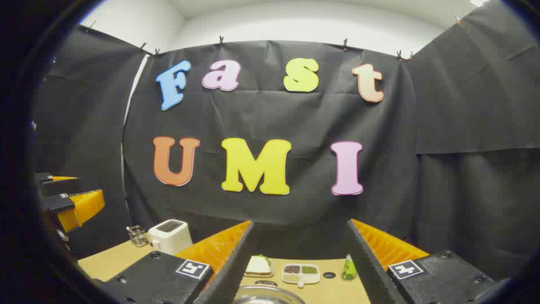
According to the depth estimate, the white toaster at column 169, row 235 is 61 centimeters from the camera.
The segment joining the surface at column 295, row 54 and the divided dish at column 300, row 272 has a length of 128 centimeters.
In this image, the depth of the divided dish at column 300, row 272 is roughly 60 centimeters.
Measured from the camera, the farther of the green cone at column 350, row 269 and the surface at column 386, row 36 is the surface at column 386, row 36.
